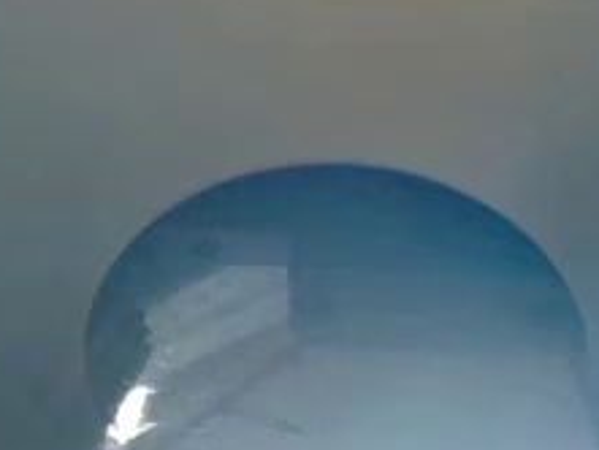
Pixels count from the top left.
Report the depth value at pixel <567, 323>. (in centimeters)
about 7.3 cm
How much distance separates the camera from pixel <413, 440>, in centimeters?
about 8.0 cm
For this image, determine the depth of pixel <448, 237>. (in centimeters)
about 7.0 cm
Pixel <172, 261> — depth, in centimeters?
about 7.2 cm
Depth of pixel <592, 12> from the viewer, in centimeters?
about 6.1 cm
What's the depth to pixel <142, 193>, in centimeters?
about 6.9 cm
